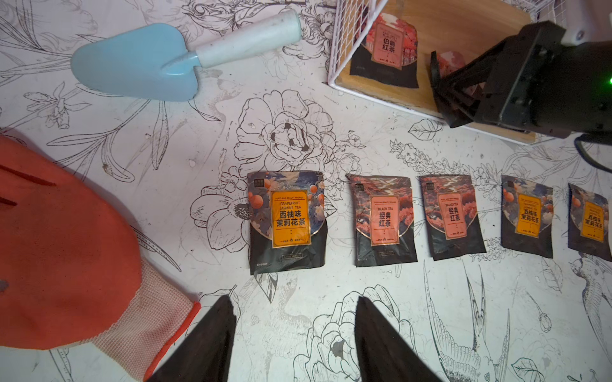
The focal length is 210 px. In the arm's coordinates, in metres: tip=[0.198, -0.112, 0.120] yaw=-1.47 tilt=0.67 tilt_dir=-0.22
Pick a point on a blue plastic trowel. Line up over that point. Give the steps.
Blue plastic trowel: at (141, 64)
Going straight down, the gripper lands at: (267, 266)
Offset right in the picture ≈ -0.118 m
Offset up in the picture ≈ 0.169 m
Picture right, in the arm's axes = (cos(yaw), sin(yaw)) = (cos(-1.47), sin(-1.47)) = (0.101, -0.995)
Picture up, in the arm's axes = (-sin(yaw), cos(yaw)) = (0.995, 0.101)
Move = offset right × picture right + offset up × picture up = -0.118 × (0.101, -0.995) + 0.169 × (0.995, 0.101) = (0.156, 0.134) m
Goal = tip + move = (0.198, -0.112) + (0.156, 0.134) = (0.354, 0.022) m
Length of the move = √(0.156² + 0.134²) = 0.206 m
Lined up to begin with (within 0.02 m)? 0.206 ≥ 0.02, so no
